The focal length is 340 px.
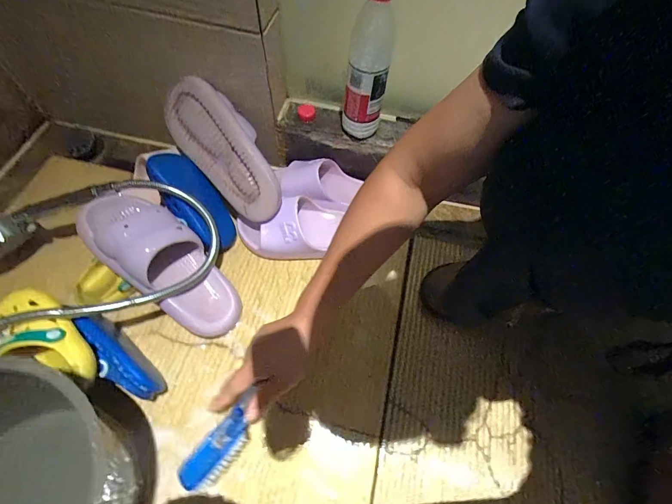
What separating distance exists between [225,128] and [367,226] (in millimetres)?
305

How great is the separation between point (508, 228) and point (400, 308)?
20.5cm

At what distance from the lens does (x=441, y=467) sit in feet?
1.526

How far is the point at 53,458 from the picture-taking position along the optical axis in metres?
0.426

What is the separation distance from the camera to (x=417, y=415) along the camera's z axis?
494mm

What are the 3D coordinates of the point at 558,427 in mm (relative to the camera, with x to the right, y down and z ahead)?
(305, 240, 473)

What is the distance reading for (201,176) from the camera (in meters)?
0.578

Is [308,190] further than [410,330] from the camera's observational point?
Yes

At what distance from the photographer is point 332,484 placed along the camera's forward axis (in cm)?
45.0

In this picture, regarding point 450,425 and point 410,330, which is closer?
point 450,425

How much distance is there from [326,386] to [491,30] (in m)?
0.629

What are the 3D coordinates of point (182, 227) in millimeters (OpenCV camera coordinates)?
(-225, -36, 506)

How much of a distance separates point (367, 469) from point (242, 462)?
16.6 cm

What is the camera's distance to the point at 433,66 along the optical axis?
55.9 centimetres

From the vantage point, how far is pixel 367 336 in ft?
1.812

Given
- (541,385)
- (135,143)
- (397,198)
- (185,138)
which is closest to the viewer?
(397,198)

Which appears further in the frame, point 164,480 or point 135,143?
point 135,143

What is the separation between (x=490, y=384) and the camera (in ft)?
1.678

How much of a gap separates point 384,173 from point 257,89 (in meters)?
0.405

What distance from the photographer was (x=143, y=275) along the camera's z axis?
0.480 metres

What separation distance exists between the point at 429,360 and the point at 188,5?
593 mm

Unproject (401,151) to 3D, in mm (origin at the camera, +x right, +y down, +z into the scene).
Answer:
(69, -107, 365)

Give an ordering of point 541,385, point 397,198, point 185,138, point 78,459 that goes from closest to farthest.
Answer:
point 397,198, point 78,459, point 541,385, point 185,138
